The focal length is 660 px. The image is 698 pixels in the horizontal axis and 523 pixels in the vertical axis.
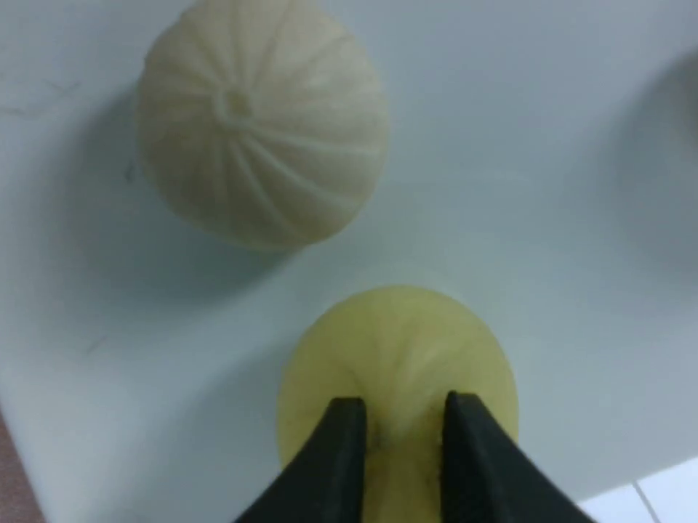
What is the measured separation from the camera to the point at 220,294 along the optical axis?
159 millimetres

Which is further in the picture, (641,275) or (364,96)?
(641,275)

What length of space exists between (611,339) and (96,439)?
0.412ft

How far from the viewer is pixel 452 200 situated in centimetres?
15.6

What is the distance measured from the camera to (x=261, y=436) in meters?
0.162

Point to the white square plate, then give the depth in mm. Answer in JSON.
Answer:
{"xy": [531, 219], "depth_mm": 156}

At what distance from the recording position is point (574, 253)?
156mm

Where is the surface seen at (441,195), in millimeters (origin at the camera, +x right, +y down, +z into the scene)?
(22, -16, 156)

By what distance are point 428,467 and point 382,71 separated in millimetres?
91

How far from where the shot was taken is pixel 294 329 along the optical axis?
160 mm

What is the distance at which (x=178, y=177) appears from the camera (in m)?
0.121

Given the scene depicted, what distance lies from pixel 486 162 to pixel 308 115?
55 mm

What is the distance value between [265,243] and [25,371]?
0.223 ft

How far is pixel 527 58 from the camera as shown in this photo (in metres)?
0.152

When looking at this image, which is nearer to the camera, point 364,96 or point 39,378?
point 364,96

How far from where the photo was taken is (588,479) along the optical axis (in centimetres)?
16.1

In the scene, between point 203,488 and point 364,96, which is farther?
point 203,488

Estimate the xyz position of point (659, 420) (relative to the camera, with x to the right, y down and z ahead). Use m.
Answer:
(0.077, 0.039, 0.159)
